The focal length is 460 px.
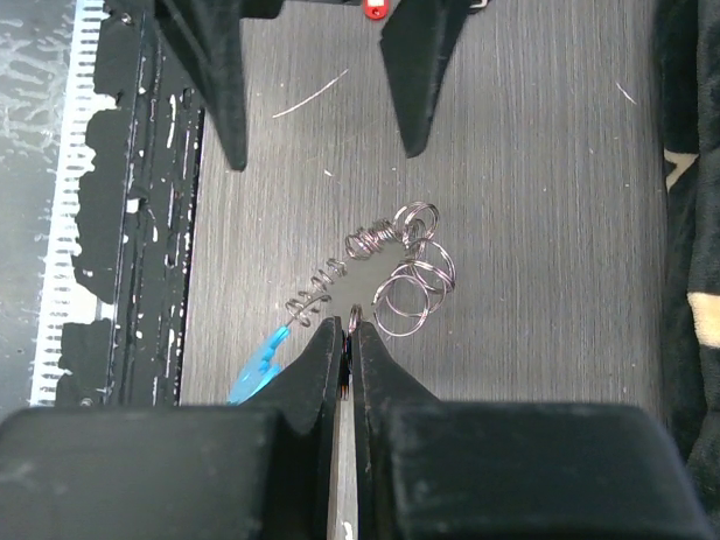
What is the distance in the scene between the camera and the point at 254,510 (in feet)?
0.137

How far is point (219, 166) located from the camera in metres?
0.407

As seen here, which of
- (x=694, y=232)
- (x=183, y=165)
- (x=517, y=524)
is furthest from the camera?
(x=183, y=165)

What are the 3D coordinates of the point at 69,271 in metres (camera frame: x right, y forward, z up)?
(-0.256, 0.397, -0.001)

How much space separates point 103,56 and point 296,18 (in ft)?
0.598

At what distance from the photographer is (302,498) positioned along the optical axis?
60 mm

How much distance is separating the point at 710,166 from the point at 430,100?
0.660ft

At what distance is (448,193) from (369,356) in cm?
31.1

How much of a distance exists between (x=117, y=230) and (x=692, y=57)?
473 millimetres

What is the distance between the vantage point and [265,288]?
0.393 metres

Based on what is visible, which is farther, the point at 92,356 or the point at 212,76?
the point at 92,356

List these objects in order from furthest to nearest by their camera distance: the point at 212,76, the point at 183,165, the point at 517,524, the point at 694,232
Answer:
the point at 183,165 > the point at 694,232 > the point at 212,76 > the point at 517,524

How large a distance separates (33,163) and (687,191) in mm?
552

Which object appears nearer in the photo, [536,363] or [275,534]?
[275,534]

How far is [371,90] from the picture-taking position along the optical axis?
16.19 inches

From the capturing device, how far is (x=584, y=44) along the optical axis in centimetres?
41.0

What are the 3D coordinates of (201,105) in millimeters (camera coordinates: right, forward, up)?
(-144, 413, 149)

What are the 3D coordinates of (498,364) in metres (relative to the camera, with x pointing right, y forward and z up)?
(0.115, 0.381, -0.079)

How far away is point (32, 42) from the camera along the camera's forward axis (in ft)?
1.383

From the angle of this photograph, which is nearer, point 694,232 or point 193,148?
point 694,232

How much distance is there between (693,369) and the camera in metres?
0.310

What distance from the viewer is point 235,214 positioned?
402 mm

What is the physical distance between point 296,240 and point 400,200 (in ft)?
0.317
